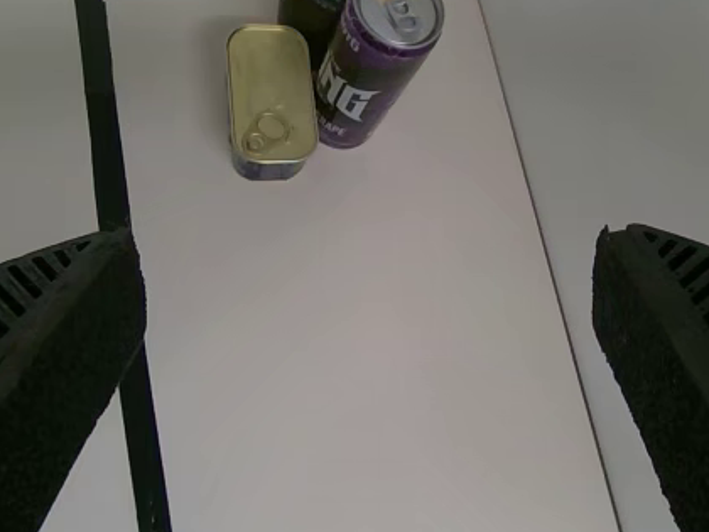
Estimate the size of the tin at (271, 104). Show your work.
Physical span ~ 10.6 cm
Edge pixels: (267, 25), (276, 180)
Span in the image = sqrt((276 - 267)**2 + (180 - 25)**2) = 155 px
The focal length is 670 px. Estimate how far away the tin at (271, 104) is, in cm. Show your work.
Distance from the camera = focal length * physical span / span in the image = 670 * 10.6 / 155 = 45.8 cm
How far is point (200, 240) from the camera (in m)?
0.447
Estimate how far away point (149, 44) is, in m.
0.476
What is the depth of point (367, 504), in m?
0.432
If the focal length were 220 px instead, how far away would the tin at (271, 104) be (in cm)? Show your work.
Distance from the camera = focal length * physical span / span in the image = 220 * 10.6 / 155 = 15.0 cm
